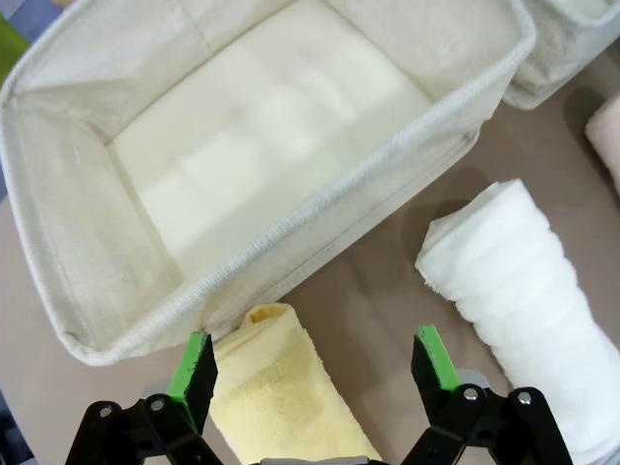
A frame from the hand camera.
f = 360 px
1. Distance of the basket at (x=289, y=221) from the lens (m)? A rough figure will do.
About 0.13 m.
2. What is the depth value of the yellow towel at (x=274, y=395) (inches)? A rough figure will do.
The camera is 7 in from the yellow towel at (x=274, y=395).
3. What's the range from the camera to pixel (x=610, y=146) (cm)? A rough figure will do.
Roughly 23 cm.
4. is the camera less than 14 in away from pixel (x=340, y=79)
Yes.
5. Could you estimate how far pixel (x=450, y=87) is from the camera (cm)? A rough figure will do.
Approximately 22 cm.
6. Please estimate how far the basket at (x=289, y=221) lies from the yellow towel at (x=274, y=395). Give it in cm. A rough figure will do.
approx 11 cm
